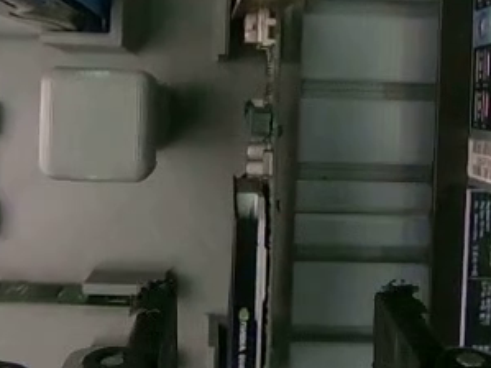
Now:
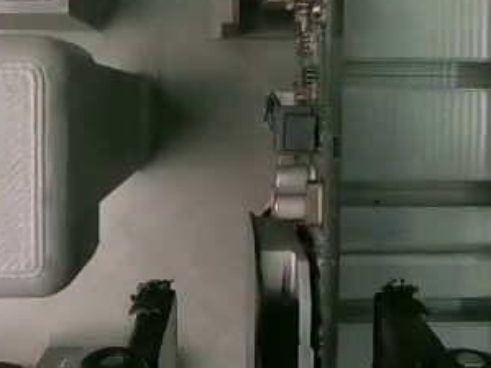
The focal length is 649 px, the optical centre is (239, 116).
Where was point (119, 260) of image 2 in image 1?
[144, 210]
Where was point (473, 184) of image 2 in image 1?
[389, 166]
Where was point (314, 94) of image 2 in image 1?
[271, 100]
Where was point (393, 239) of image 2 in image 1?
[333, 202]
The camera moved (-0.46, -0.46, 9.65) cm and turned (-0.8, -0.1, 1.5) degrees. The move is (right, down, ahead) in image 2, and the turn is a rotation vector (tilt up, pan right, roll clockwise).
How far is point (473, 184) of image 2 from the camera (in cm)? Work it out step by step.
Match in image 1: (389, 166)
Lens distortion: small
Corrected for the turn = (389, 166) rotated by (0.8, 0.1, -1.5) degrees = (391, 153)
Parallax in x = 391 - 473 = -82 px
Pixels from centre = 391 - 239 = 152 px
Depth = (focal length * move right - pixels from centre * move ahead) / parallax = (649 * (-0.46) - 152 * 9.65) / (-82) = (-298.54 - 1466.8) / (-82) = -1765.34 / (-82) = 21.5 cm
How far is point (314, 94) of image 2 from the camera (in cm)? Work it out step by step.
Match in image 1: (271, 100)
Lens distortion: small
Corrected for the turn = (271, 100) rotated by (0.8, 0.1, -1.5) degrees = (272, 90)
Parallax in x = 272 - 314 = -42 px
Pixels from centre = 272 - 239 = 33 px
Depth = (focal length * move right - pixels from centre * move ahead) / parallax = (649 * (-0.46) - 33 * 9.65) / (-42) = (-298.54 - 318.45) / (-42) = -616.99 / (-42) = 14.7 cm
